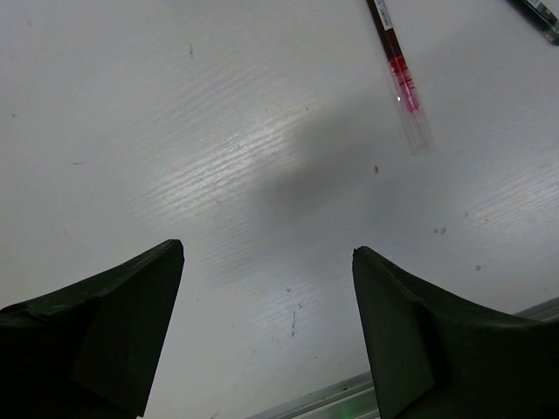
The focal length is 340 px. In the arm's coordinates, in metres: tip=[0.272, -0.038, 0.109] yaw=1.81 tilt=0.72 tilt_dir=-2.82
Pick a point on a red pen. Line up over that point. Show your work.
Red pen: at (416, 126)
Where the gripper would land: (282, 212)
Gap right in the image ≈ 0.090 m
Gap up in the image ≈ 0.061 m
Image right, in the arm's axes = (cos(yaw), sin(yaw)) = (cos(1.81), sin(1.81)) = (-0.237, 0.972)
Image up, in the arm's axes = (-sin(yaw), cos(yaw)) = (-0.972, -0.237)
Move = gap right × image right + gap up × image up = 0.090 × (-0.237, 0.972) + 0.061 × (-0.972, -0.237) = (-0.081, 0.073) m
Goal = tip + move = (0.272, -0.038) + (-0.081, 0.073) = (0.191, 0.035) m
Length of the move = √((-0.081)² + 0.073²) = 0.109 m
Lined up before moving (within 0.02 m)? 0.109 ≥ 0.02, so no
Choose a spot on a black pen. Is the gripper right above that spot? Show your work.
Black pen: at (544, 15)
Where the gripper would land: (282, 212)
Gap right in the image ≈ 0.159 m
Gap up in the image ≈ 0.126 m
Image right, in the arm's axes = (cos(yaw), sin(yaw)) = (cos(1.81), sin(1.81)) = (-0.237, 0.972)
Image up, in the arm's axes = (-sin(yaw), cos(yaw)) = (-0.972, -0.237)
Move = gap right × image right + gap up × image up = 0.159 × (-0.237, 0.972) + 0.126 × (-0.972, -0.237) = (-0.160, 0.125) m
Goal = tip + move = (0.272, -0.038) + (-0.160, 0.125) = (0.112, 0.087) m
Length of the move = √((-0.160)² + 0.125²) = 0.203 m
Lined up (within 0.02 m)? 0.203 ≥ 0.02, so no
